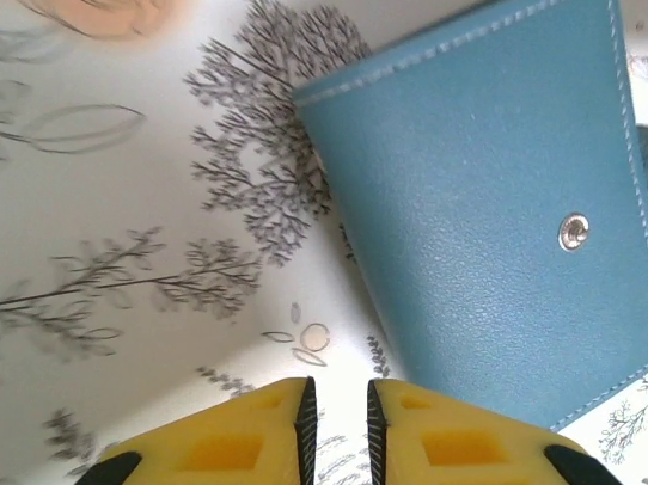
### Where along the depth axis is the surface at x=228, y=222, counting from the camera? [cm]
10.3 centimetres

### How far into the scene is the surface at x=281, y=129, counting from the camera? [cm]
10.6 centimetres

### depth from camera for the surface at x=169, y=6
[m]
0.093 metres

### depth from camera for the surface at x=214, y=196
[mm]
101 millimetres

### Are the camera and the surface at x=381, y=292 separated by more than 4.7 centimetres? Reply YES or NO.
YES

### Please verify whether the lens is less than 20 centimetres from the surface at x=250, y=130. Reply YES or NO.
YES

